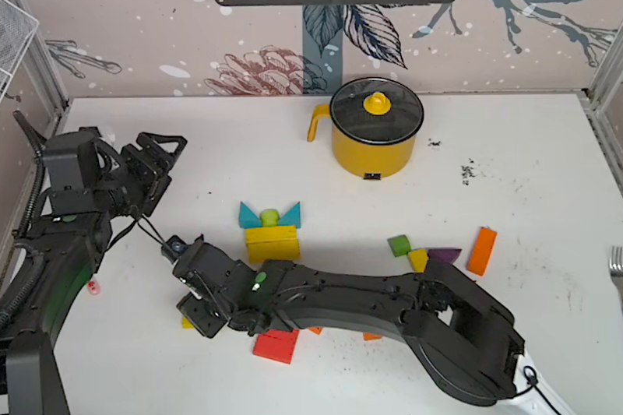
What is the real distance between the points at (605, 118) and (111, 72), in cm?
108.7
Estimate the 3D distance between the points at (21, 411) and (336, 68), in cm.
92.1
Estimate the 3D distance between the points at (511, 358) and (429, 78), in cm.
74.2
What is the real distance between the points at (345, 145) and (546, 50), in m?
0.513
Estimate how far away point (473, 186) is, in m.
1.085
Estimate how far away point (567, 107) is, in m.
1.214
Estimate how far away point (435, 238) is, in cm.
100.1
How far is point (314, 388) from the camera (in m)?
0.862
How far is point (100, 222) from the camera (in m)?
0.663
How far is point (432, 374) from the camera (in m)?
0.556
